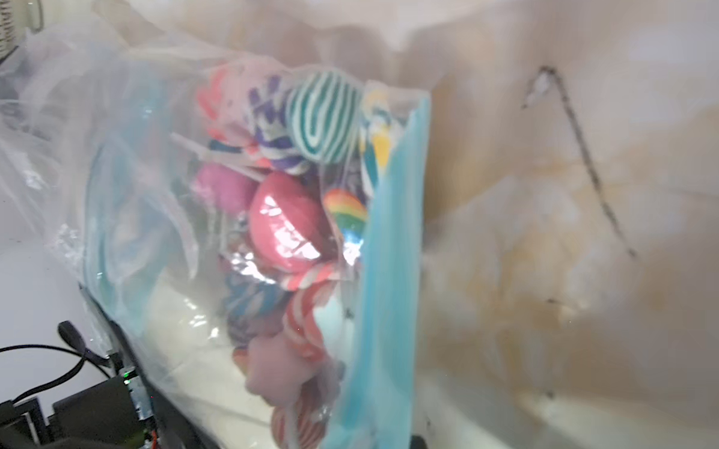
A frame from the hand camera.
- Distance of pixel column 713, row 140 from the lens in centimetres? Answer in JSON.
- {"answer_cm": 5.5}
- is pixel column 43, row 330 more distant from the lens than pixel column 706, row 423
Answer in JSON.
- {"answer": true}
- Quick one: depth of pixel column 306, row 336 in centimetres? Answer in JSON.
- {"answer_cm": 11.5}
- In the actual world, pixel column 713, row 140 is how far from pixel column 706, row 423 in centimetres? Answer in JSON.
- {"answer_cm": 4.6}
